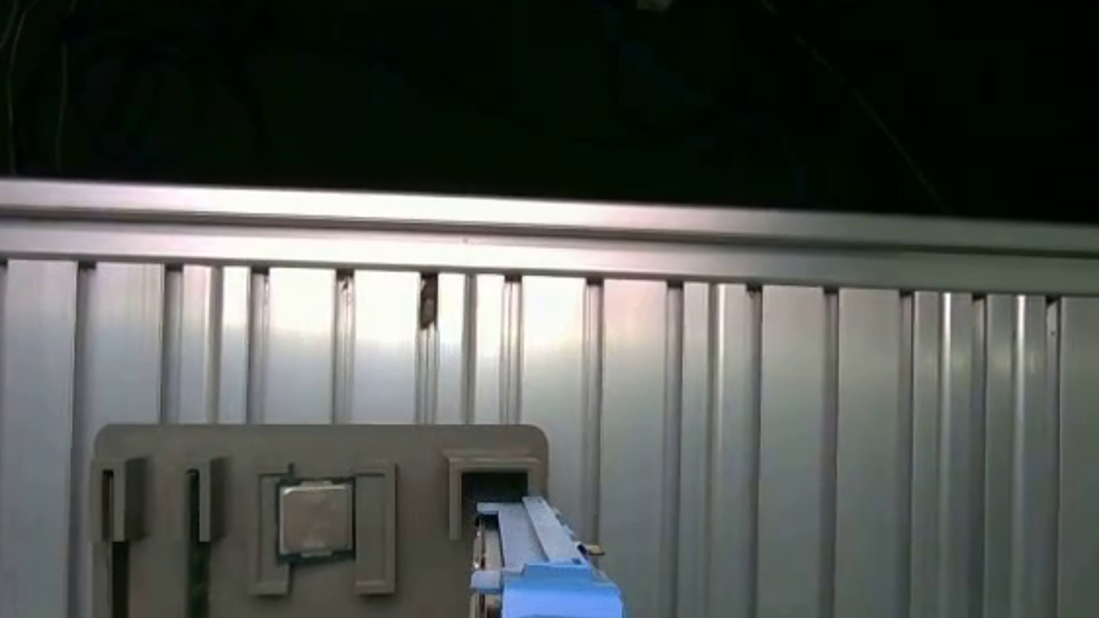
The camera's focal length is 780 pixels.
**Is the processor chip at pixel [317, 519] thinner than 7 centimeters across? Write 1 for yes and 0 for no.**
1

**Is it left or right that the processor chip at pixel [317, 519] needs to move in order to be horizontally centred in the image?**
right

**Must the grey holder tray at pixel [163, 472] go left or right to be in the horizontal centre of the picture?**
right

